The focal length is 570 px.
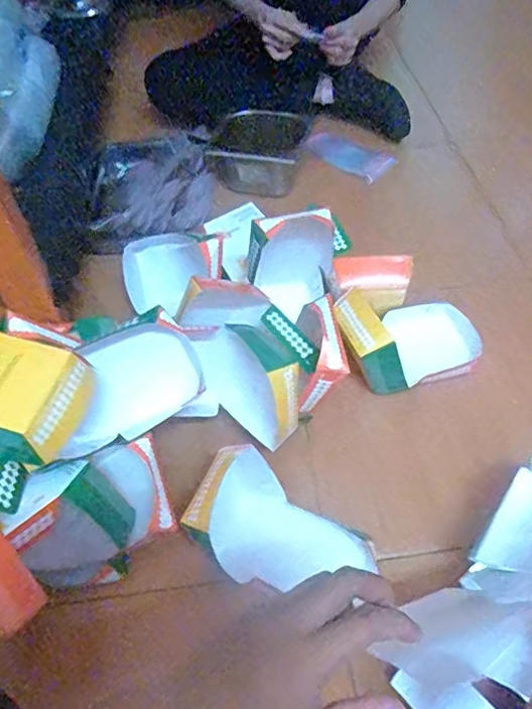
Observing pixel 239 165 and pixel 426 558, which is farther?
pixel 239 165

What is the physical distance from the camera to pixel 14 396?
1.687 feet

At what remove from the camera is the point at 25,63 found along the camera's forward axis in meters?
0.966

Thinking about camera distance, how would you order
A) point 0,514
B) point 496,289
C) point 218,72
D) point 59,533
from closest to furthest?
1. point 0,514
2. point 59,533
3. point 496,289
4. point 218,72

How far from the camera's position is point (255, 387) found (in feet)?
2.321

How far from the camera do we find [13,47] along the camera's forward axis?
3.103 ft

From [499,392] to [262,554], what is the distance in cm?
38.9

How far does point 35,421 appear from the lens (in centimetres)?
50.7

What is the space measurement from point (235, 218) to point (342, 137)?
0.419 meters

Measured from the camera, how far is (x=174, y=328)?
2.018 feet

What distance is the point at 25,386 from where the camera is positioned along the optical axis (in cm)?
52.0

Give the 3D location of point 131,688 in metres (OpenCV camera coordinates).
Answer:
(-0.130, 0.322, 0.546)

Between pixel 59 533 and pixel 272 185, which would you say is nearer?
pixel 59 533

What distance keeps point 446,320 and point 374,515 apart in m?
0.311

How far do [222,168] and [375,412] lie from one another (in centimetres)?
57.7

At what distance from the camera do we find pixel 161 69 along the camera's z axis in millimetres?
1226

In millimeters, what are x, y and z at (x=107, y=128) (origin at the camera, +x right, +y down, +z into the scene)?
(-327, -467, 1167)

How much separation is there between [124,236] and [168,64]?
1.682 feet

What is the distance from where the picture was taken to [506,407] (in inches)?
29.19

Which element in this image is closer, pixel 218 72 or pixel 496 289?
pixel 496 289

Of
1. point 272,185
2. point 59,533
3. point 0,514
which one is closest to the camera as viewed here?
point 0,514

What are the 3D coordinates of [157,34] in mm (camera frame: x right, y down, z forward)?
(-239, -706, 1248)

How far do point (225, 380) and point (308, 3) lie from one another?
33.41 inches
